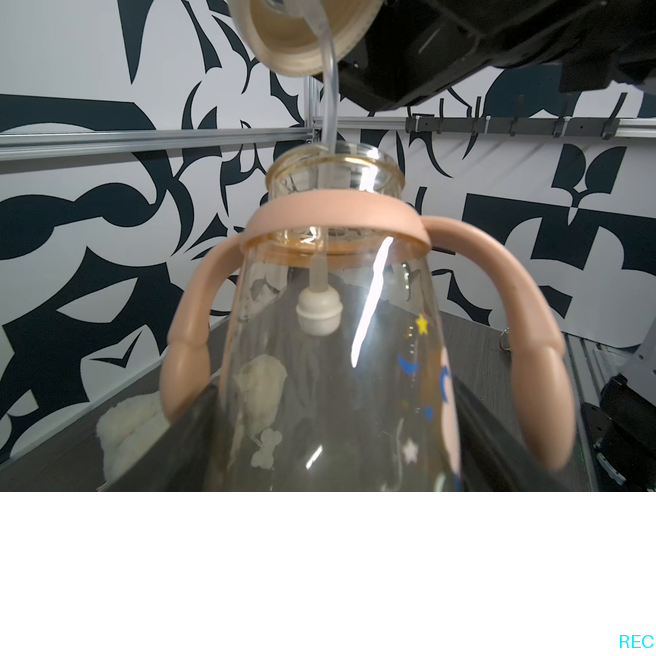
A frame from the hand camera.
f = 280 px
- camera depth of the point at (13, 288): 394 millimeters.
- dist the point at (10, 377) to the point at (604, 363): 1079 millimeters.
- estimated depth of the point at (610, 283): 601 millimeters.
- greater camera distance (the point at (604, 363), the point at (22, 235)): The point at (604, 363).
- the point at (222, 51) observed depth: 579 millimeters.
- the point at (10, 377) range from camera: 411 millimeters.
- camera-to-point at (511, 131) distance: 578 millimeters.
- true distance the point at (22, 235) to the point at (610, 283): 1077 millimeters.
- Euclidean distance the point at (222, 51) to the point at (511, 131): 640 millimeters.
